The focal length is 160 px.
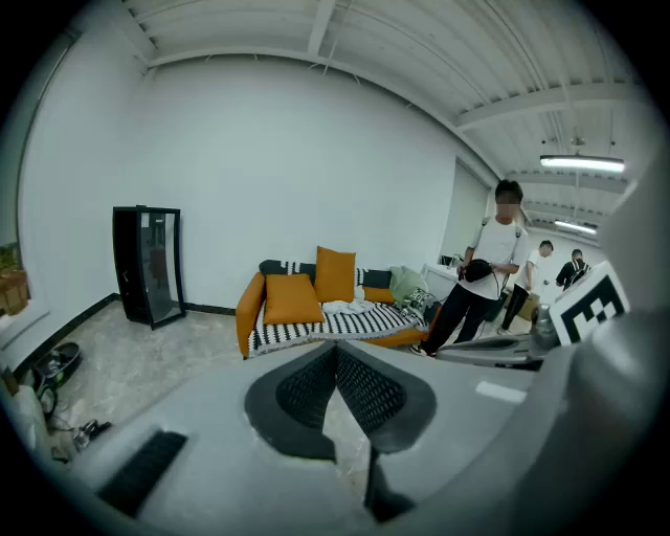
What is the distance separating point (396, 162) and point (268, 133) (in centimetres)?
134.7

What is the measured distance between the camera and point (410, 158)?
61.23 inches

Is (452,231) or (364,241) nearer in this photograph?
(364,241)

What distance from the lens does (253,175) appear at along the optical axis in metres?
1.196

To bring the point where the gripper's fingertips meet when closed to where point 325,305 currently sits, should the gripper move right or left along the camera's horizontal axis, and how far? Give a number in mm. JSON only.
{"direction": "left", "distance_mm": 92}

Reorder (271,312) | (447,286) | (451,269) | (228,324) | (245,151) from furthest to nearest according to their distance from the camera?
1. (451,269)
2. (447,286)
3. (228,324)
4. (245,151)
5. (271,312)

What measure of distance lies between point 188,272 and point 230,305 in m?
0.538

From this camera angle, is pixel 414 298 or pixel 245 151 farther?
pixel 414 298

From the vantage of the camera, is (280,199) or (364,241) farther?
(364,241)

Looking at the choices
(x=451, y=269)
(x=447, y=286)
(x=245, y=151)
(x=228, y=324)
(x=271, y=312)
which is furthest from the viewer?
(x=451, y=269)

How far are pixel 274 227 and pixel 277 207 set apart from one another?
7.22 inches

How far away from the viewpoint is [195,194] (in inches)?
42.21

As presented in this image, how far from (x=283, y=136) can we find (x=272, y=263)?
118.4 centimetres

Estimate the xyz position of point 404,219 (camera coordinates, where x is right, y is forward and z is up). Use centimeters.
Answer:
(81.5, 174.0, 55.3)

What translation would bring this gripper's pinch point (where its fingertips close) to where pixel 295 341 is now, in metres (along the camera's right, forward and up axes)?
(-0.264, 0.834, -0.436)

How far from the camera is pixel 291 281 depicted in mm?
1322

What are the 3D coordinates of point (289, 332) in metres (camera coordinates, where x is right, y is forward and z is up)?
(-0.299, 0.961, -0.432)

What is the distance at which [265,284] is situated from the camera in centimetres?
129.4

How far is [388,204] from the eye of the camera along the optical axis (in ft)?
5.357

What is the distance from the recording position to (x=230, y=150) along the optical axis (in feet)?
3.487

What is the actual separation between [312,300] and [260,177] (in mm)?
1162

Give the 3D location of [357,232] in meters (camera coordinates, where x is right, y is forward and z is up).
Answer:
(0.229, 1.618, 0.346)

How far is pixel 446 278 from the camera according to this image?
5.637 feet

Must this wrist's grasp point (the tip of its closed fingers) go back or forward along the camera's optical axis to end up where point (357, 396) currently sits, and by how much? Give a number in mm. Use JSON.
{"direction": "back", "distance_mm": 31}

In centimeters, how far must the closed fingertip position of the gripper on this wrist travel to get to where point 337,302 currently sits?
121.0

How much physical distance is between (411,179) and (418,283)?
48.31 inches

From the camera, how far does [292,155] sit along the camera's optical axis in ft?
4.070
